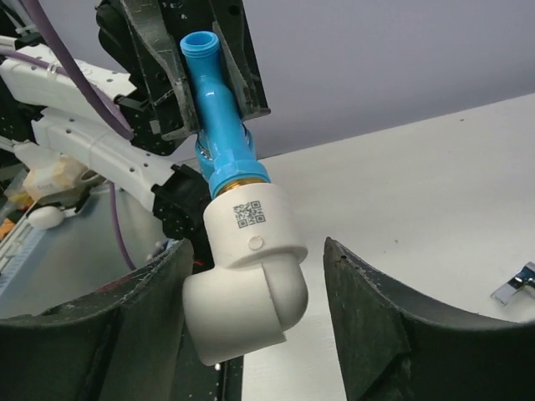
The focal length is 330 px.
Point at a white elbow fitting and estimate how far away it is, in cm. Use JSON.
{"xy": [242, 304], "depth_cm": 11.1}
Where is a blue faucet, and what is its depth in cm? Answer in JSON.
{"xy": [226, 145], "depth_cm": 15.0}
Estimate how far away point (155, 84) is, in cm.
20.6
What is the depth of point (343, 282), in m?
0.115
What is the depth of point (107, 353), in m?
0.068
